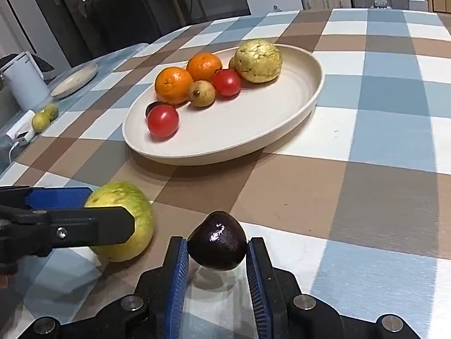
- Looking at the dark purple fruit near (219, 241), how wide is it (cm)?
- Maybe 2.3cm.
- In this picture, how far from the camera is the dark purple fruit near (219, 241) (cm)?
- Close to 11.7cm.
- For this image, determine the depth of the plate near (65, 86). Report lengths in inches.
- That's 35.8in.
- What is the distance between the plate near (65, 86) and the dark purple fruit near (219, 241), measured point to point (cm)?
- About 101.7cm apart.
